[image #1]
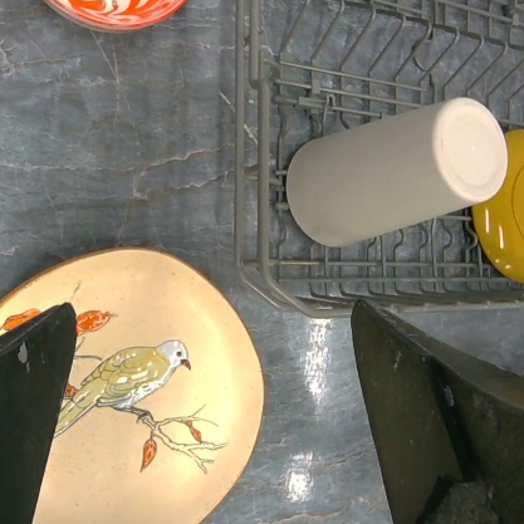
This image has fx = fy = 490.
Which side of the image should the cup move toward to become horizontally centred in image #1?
left
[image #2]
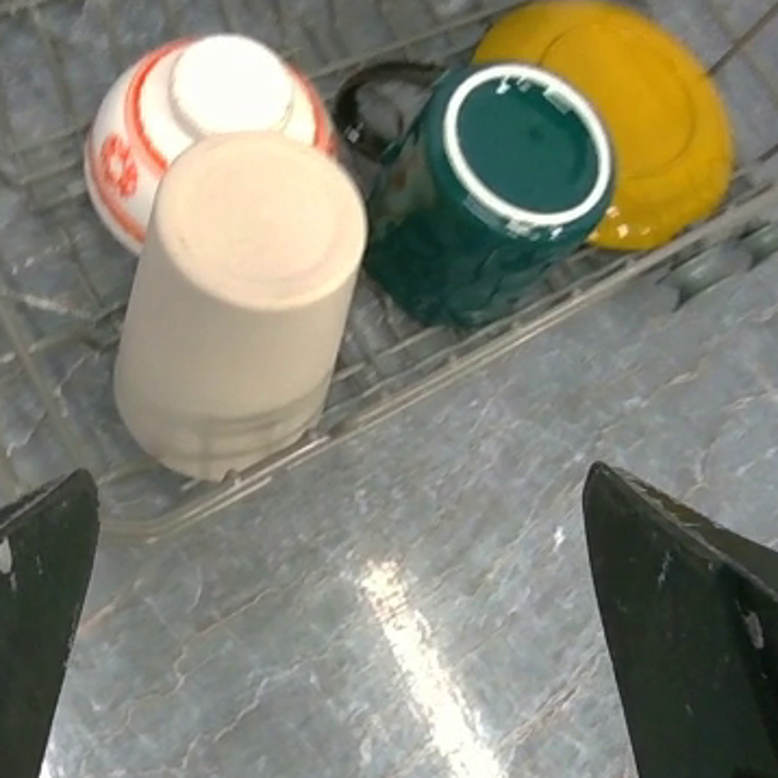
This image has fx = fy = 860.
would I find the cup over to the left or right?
left
